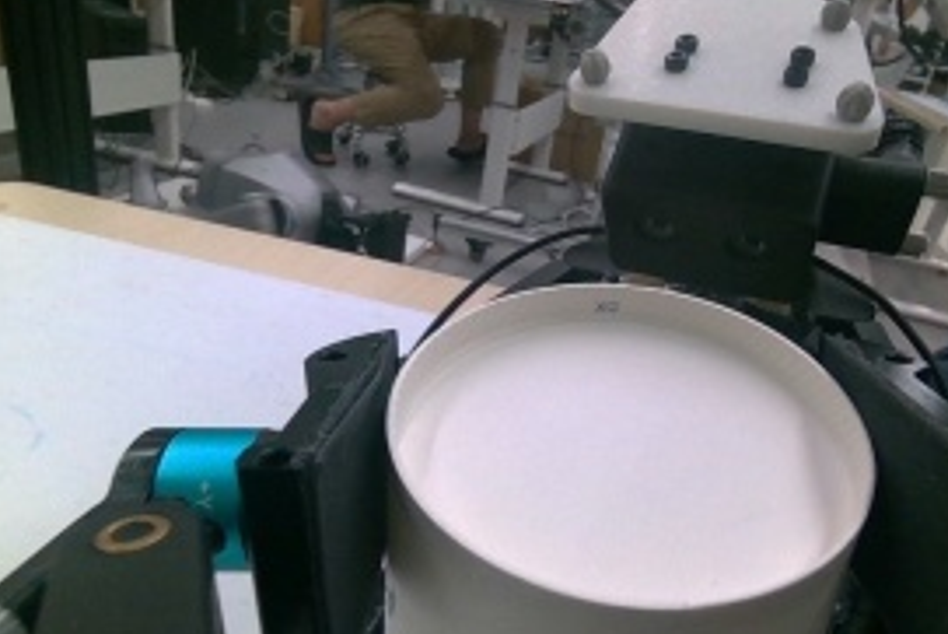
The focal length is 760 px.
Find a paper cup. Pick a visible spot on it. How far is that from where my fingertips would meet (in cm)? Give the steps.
Where the fingertips would meet: pixel (603, 432), depth ≈ 11.4 cm
Paper cup: pixel (627, 443), depth ≈ 8.6 cm
Forward = object depth - fingertip depth = 8.6 - 11.4 = -2.8 cm
Right of the fingertips ≈ 0.0 cm
Down from the fingertips ≈ -0.1 cm
Distance = √(forward² + right² + down²) = √((-2.8)² + 0.0² + (-0.1)²) = 2.8 cm
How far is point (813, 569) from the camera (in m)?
0.071
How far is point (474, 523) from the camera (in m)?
0.077
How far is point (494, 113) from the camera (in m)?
2.527
